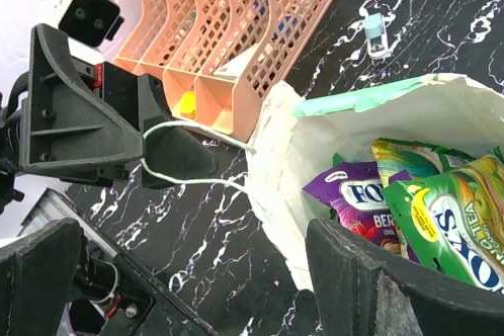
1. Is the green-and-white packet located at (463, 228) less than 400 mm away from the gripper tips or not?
yep
